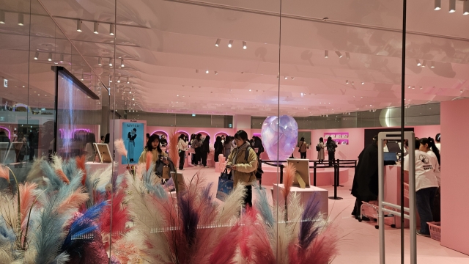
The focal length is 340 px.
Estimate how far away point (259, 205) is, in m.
4.559
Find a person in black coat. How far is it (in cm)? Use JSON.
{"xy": [366, 177], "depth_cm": 489.1}
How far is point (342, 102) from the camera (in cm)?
592.3
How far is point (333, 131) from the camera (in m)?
5.885
